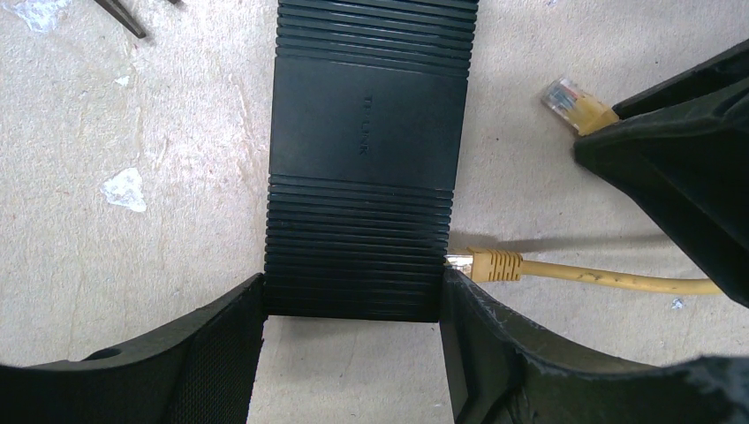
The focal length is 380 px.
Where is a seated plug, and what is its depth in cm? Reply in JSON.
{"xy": [490, 265], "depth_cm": 15.2}
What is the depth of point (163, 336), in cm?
8.3
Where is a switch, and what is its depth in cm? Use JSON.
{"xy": [366, 132], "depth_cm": 12.7}
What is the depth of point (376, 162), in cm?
12.9
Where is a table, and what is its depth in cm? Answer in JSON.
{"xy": [132, 265], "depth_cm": 15.5}
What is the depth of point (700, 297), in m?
0.183
